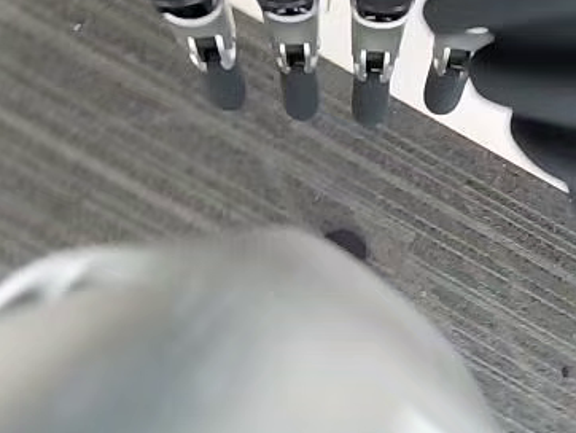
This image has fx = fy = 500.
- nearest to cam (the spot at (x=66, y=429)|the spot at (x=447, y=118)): spot at (x=66, y=429)
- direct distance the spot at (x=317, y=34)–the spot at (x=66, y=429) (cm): 16
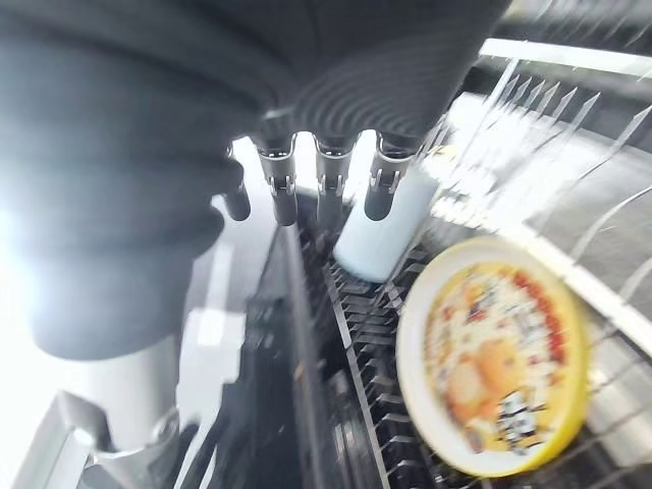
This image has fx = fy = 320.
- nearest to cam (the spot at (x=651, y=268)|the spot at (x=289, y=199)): spot at (x=289, y=199)
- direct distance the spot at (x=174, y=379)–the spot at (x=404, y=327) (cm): 31
